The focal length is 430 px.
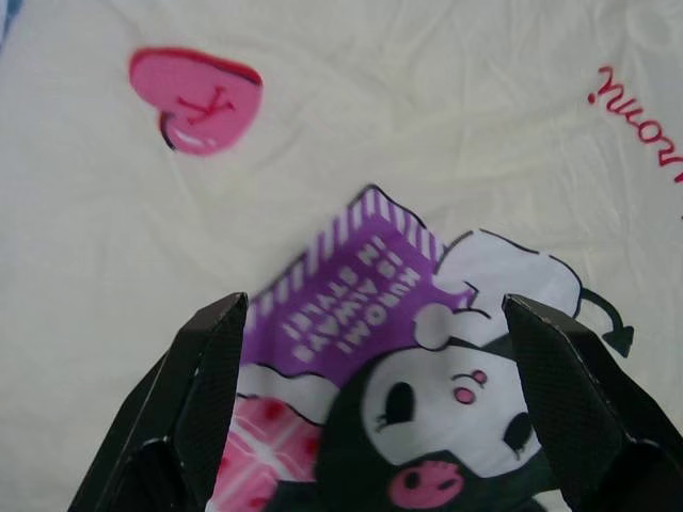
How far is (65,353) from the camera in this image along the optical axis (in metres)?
0.206

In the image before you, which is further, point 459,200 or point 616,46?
point 616,46

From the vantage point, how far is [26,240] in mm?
215

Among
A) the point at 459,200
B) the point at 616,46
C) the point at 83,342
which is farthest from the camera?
the point at 616,46

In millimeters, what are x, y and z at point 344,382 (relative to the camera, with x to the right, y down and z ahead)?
(2, 69, 225)

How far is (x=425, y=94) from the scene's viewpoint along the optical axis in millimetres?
273

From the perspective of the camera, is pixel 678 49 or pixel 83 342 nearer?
pixel 83 342

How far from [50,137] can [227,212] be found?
4.02 inches

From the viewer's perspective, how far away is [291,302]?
0.227 m

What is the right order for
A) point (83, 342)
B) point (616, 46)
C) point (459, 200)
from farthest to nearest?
1. point (616, 46)
2. point (459, 200)
3. point (83, 342)

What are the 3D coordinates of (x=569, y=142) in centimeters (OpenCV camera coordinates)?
(15.1, -7.1, 28.4)

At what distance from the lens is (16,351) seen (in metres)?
0.203

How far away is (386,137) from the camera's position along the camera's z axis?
10.25 inches

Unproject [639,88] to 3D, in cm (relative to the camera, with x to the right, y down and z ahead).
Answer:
(21.4, -11.6, 30.7)

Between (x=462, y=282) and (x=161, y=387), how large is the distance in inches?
7.86

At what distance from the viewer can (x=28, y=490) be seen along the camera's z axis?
0.661ft

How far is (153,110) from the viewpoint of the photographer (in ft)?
0.791

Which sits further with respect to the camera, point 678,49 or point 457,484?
point 678,49

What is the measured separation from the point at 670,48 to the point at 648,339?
220 millimetres

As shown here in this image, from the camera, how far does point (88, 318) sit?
210mm

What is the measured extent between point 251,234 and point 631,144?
263 mm

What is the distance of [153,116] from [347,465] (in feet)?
0.711

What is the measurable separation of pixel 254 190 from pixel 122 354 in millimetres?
107
